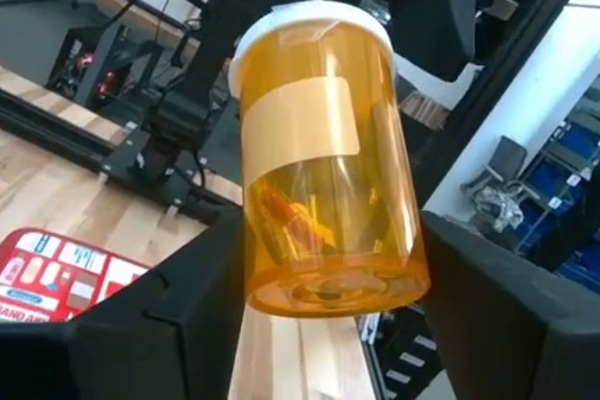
The distance separating the orange pill bottle at <325, 170> from the fingertips is 0.9 inches.
